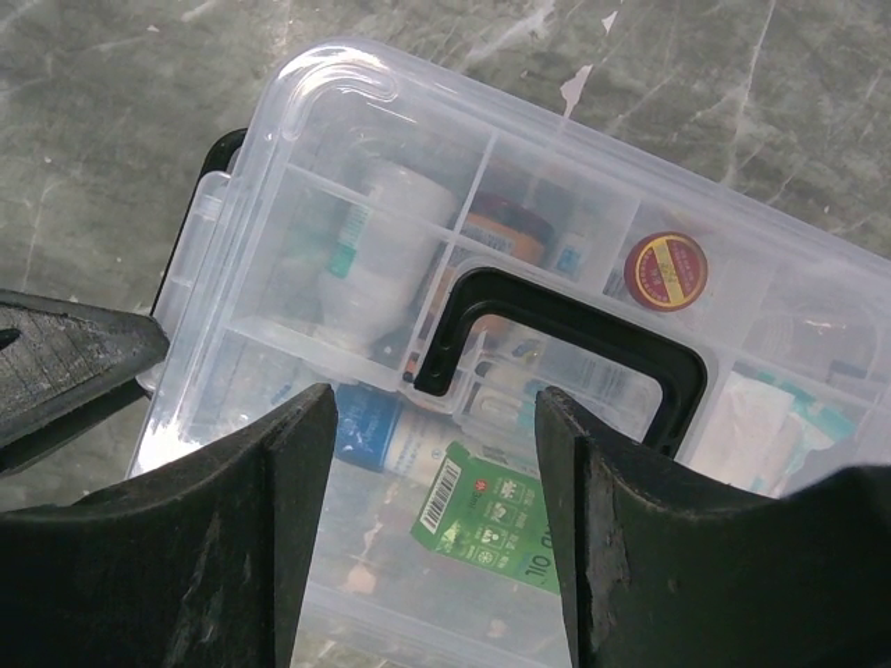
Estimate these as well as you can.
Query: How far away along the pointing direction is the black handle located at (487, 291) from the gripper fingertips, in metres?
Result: The black handle located at (487, 291): 0.023 m.
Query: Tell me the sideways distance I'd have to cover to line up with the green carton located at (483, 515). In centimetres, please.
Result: 1.2 cm to the right, approximately.
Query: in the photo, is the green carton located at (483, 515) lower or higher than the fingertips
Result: In the photo, the green carton located at (483, 515) appears lower than the fingertips.
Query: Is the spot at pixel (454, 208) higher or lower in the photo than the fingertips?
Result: In the photo, the spot at pixel (454, 208) appears higher than the fingertips.
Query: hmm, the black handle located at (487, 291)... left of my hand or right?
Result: That's right.
